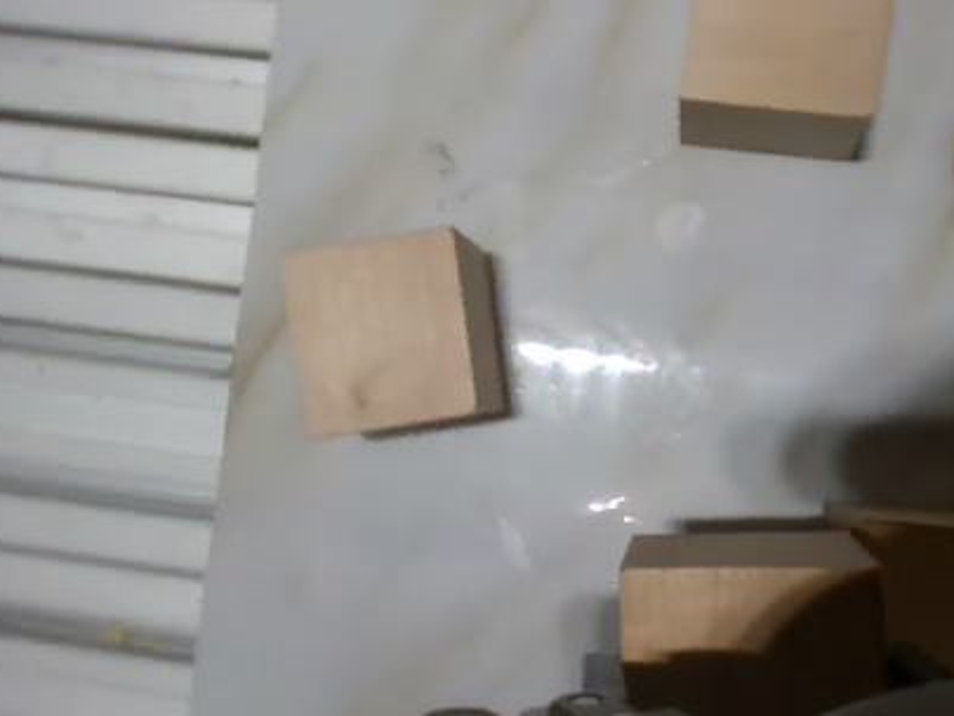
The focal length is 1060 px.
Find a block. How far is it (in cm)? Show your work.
Location: (389, 295)
Opposite edges: (381, 239), (410, 428)
Size in the image = √((410 − 381)² + (428 − 239)²) = 191 px
Real size ≈ 5.1 cm
Distance = focal length × real size / size in the image = 1060 × 5.1 / 191 = 28.3 cm
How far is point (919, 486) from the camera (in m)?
0.319
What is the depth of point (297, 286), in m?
0.287
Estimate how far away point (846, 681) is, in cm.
18.4
